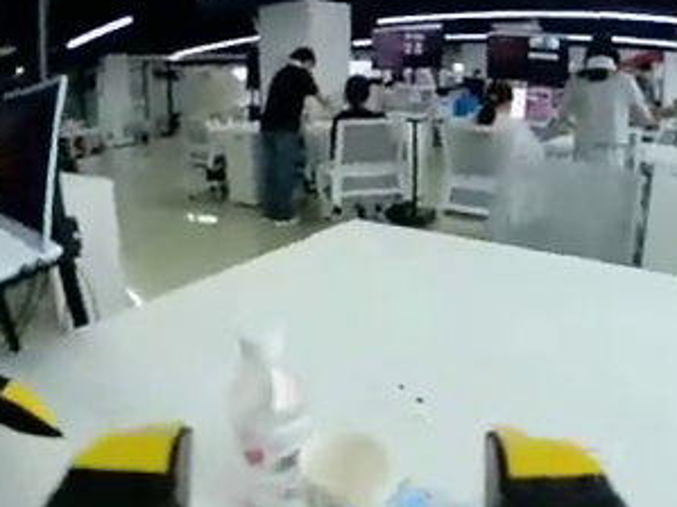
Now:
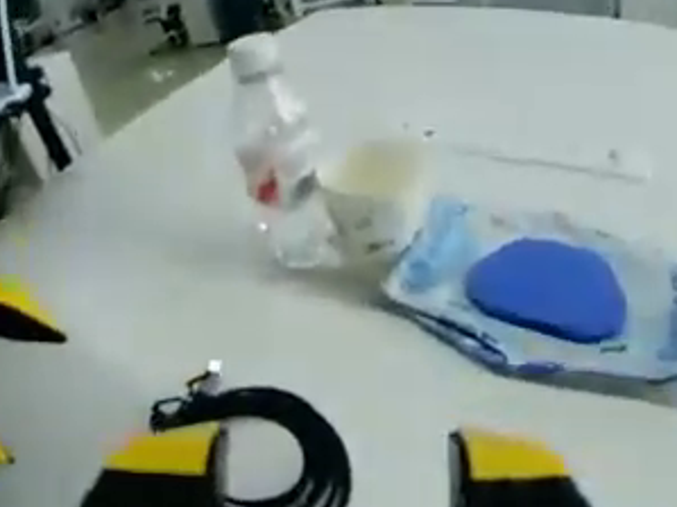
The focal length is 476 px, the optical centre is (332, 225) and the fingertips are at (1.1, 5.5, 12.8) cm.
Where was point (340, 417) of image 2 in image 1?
out of view
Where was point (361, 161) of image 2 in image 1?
[340, 456]
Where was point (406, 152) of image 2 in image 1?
[382, 452]
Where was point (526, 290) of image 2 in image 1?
out of view
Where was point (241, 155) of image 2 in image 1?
[235, 424]
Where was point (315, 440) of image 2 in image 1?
out of view
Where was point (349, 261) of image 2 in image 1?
out of view
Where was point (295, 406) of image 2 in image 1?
out of view
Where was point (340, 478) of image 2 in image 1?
out of view
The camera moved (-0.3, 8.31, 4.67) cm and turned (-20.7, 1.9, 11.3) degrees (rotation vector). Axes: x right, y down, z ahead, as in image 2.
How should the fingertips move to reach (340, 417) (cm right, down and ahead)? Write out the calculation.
In image 1: out of view, so can't triangulate
Estimated depth ≈ 26.1 cm
Right of the camera ≈ 0.5 cm
Down from the camera ≈ 11.2 cm
Offset = (right, down, depth) - fingertips = (0.5, 11.2, 26.1) - (1.1, 5.5, 12.8) = (-0.6, 5.7, 13.3) cm
Would the fingertips close on that exact spot? no
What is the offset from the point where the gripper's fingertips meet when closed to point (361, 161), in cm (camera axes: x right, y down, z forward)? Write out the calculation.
In image 1: (340, 456)
Lens distortion: too large to triangulate
Estimated depth ≈ 32.6 cm
Right of the camera = (x - centre x) × depth / focal length = (361 - 332) × 32.6 / 476 = 2.0 cm
Down from the camera = (y - centre y) × depth / focal length = (161 - 225) × 32.6 / 476 = -4.4 cm
Offset = (right, down, depth) - fingertips = (2.0, -4.4, 32.6) - (1.1, 5.5, 12.8) = (0.9, -9.9, 19.8) cm
Would the fingertips close on that exact spot? no
